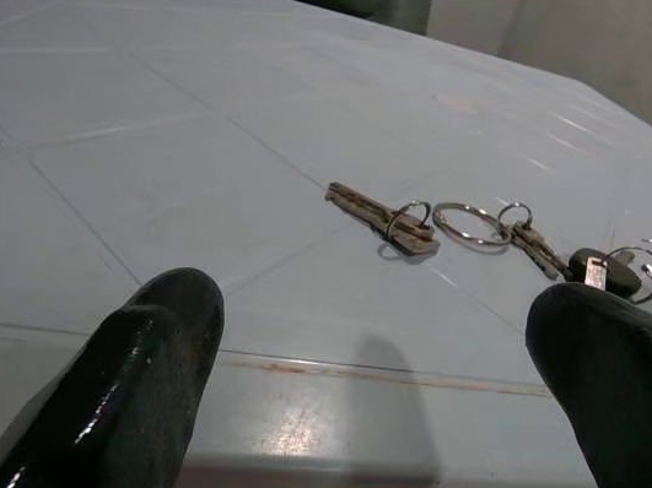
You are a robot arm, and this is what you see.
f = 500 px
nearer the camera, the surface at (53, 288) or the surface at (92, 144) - The surface at (53, 288).
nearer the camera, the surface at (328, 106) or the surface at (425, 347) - The surface at (425, 347).
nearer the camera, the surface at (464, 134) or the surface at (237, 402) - The surface at (237, 402).
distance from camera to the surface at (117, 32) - 0.375 m.
